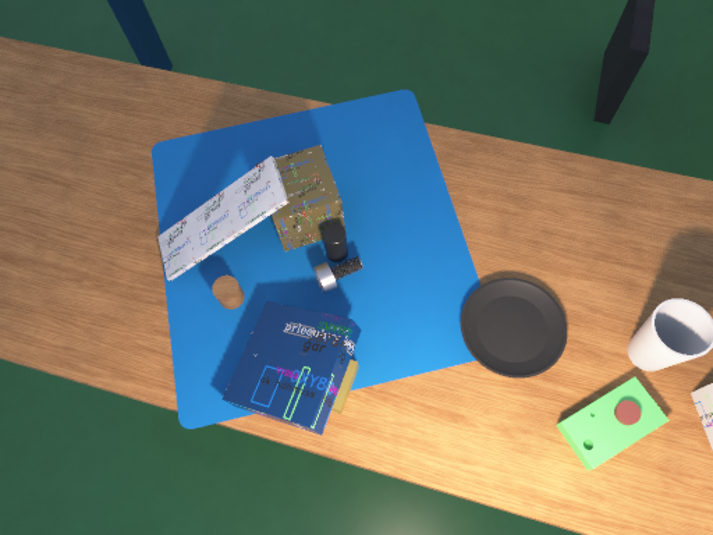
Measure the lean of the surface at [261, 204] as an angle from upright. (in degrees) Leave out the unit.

61

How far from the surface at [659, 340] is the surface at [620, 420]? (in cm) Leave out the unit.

10.6

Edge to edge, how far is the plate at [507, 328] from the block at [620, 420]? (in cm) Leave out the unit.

5.8

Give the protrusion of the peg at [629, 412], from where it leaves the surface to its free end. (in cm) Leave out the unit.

0.9

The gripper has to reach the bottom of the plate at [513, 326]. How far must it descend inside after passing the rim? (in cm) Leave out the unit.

0.9

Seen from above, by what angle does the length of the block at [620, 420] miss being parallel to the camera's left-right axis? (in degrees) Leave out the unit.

29

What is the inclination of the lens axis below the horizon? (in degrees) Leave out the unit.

66

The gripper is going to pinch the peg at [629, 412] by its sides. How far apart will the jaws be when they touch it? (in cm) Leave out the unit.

2.7

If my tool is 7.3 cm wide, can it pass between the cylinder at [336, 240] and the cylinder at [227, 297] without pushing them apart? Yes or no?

yes

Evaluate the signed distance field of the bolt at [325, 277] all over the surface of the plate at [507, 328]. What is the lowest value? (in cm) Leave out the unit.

14.1

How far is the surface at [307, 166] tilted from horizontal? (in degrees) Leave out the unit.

0

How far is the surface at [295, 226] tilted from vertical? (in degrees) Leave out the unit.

0

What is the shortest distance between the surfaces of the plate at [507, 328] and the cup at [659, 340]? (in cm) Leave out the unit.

7.6

